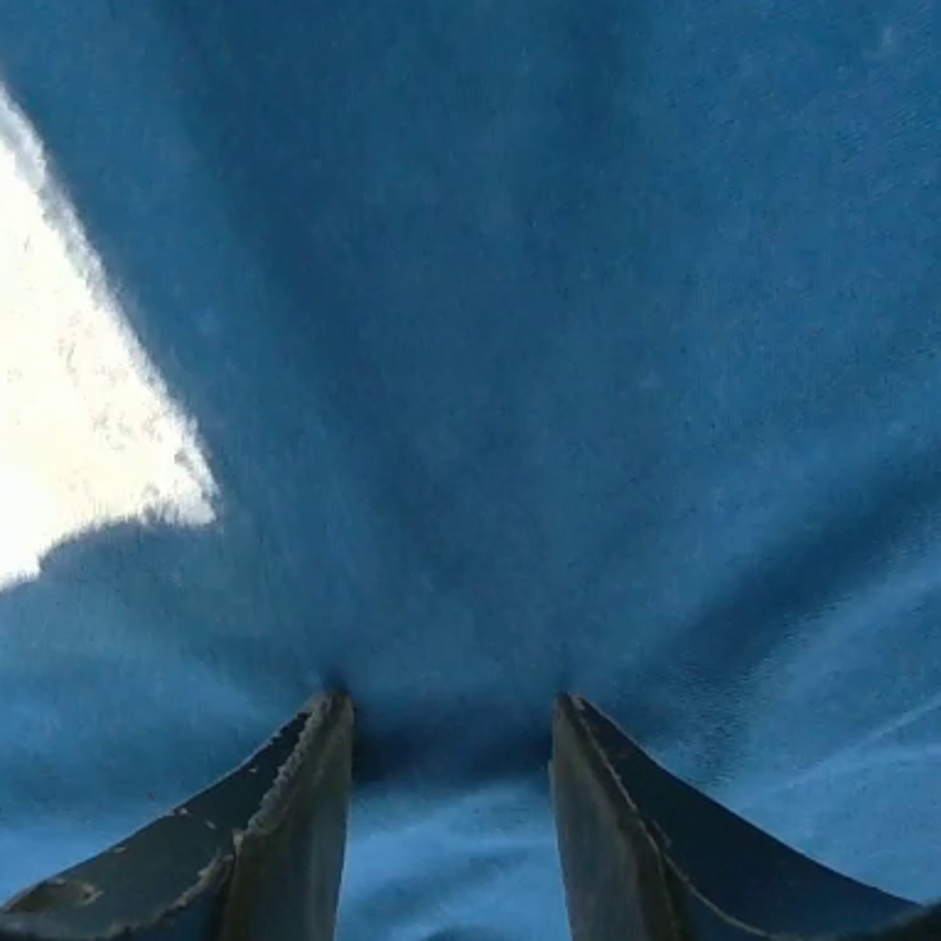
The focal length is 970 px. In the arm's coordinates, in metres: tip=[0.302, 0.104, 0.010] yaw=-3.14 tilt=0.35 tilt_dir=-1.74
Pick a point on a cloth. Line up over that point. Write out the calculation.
Cloth: pixel (647, 362)
Spot straight below the gripper: (447, 713)
Offset right in the image: about 0.027 m
Offset up in the image: about 0.055 m
Image right, in the arm's axes = (cos(yaw), sin(yaw)) = (cos(-3.14), sin(-3.14)) = (-1.000, -0.002)
Image up, in the arm's axes = (-sin(yaw), cos(yaw)) = (0.002, -1.000)
Move = offset right * image right + offset up * image up = 0.027 * (-1.000, -0.002) + 0.055 * (0.002, -1.000) = (-0.027, -0.055) m
New position = tip + move = (0.302, 0.104) + (-0.027, -0.055) = (0.275, 0.049) m
Distance to move = sqrt((-0.027)^2 + (-0.055)^2) = 0.061 m
Lined up to begin with (within 0.02 m)? 0.061 >= 0.02, so no
